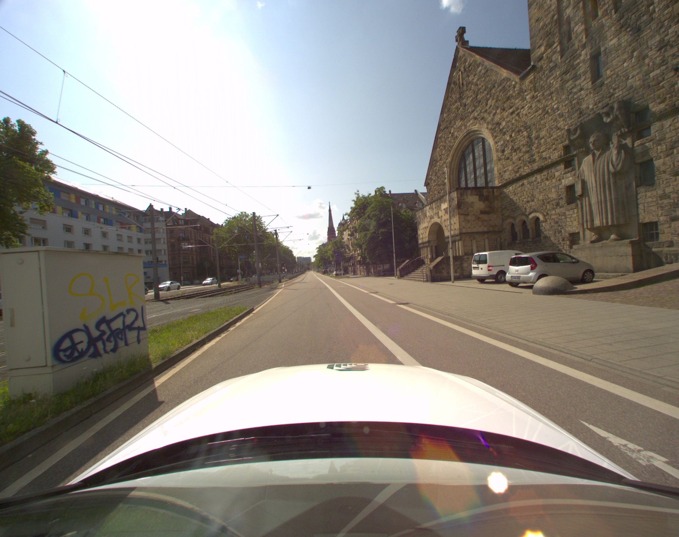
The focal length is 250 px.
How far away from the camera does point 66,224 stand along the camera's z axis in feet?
144

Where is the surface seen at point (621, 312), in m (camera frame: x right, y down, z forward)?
(6.83, 1.10, 6.26)

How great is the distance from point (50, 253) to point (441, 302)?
10.0 m

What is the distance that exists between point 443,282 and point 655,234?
32.3 ft

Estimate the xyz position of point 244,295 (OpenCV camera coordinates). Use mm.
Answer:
(-6463, 1844, 16474)

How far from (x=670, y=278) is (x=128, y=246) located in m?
79.0

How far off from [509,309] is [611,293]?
154 inches

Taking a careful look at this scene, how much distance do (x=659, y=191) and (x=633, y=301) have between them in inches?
301

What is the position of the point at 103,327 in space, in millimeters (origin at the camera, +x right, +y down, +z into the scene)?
(-3497, 863, 3697)

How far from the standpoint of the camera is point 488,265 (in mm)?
14343

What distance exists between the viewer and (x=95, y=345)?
11.7 feet

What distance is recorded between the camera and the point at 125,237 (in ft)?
190

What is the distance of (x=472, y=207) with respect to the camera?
63.1 ft

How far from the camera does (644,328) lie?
494cm

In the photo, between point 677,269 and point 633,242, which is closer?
point 677,269

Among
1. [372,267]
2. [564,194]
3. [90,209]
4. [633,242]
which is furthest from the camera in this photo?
[90,209]

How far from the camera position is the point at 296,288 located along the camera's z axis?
21.2m

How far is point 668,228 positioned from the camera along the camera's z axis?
10.7 m

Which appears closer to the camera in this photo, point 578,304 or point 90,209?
point 578,304

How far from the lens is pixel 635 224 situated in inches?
461

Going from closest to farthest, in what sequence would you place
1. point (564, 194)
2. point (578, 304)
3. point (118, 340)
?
1. point (118, 340)
2. point (578, 304)
3. point (564, 194)

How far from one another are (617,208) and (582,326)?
11.1 meters

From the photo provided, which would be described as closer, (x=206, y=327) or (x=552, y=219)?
(x=206, y=327)
